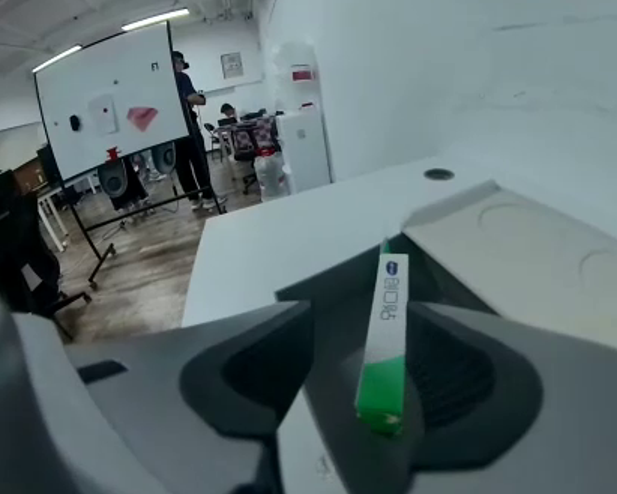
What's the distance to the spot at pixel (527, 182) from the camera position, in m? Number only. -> 0.281
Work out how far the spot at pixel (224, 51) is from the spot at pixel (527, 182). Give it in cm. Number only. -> 508.2
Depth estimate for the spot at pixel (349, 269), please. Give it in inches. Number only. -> 7.2
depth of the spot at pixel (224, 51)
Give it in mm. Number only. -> 3305
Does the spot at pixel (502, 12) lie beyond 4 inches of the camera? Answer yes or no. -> Yes.
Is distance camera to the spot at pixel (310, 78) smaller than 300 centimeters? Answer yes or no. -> Yes.
